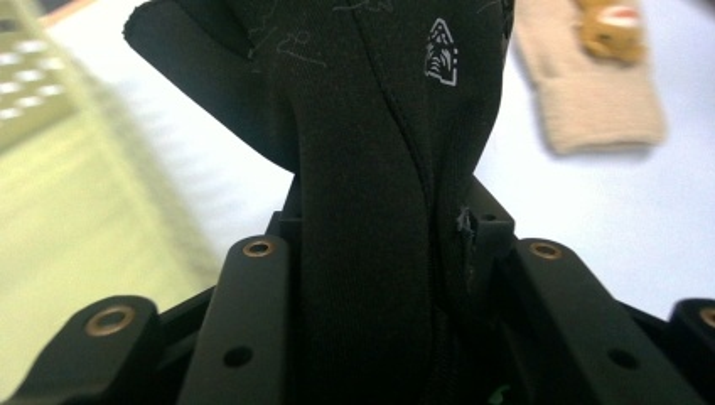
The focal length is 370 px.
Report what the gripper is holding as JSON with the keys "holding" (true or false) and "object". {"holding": true, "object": "black fabric item, possibly a glove"}
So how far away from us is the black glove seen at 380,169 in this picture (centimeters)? From where the picture was taken, the black glove seen at 380,169 is about 7.4 centimeters away.
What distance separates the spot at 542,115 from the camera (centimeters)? The depth of the spot at 542,115 is 25.7 centimeters.
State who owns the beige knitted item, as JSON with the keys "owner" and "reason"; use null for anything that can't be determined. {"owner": null, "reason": "The photo doesn't show who owns it."}
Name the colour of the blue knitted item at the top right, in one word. Beige, not blue.
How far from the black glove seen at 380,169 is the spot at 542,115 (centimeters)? The segment joining the spot at 542,115 and the black glove seen at 380,169 has a length of 22.9 centimeters.
